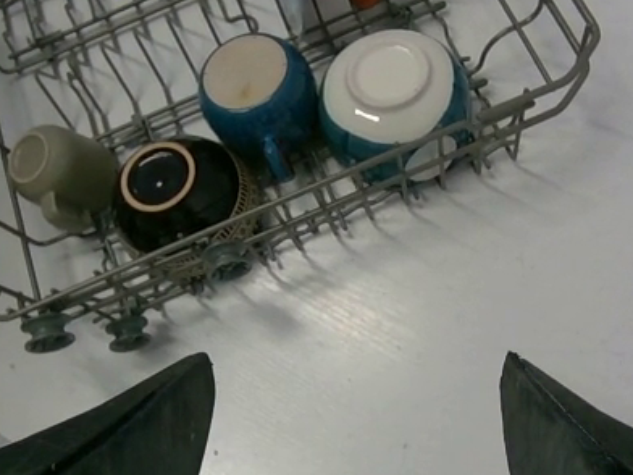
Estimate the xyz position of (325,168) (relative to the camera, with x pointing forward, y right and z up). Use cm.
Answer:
(50.3, 0.8, 5.3)

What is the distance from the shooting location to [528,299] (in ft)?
1.426

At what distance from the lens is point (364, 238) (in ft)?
1.562

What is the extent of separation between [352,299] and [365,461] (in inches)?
4.51

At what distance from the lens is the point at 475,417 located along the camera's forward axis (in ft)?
1.357

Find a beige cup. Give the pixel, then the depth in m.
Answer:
[54,167], 0.485 m

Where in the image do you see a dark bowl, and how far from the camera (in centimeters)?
[175, 186], 44.3 centimeters

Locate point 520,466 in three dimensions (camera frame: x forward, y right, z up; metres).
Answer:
(0.121, 0.041, -0.046)

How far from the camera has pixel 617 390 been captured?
40.0 cm

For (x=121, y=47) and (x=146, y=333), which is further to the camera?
(x=121, y=47)

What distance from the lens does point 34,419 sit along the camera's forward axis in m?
0.481

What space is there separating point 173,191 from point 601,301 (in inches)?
11.93

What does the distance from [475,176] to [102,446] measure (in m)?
0.420

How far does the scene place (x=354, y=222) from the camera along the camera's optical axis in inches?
18.97

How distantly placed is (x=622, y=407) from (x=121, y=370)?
0.357 meters

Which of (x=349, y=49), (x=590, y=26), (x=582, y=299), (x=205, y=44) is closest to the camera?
(x=590, y=26)

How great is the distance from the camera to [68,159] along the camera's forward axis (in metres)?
0.490

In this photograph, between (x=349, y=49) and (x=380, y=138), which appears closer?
(x=380, y=138)

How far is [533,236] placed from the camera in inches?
17.74

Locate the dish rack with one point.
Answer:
(557, 5)
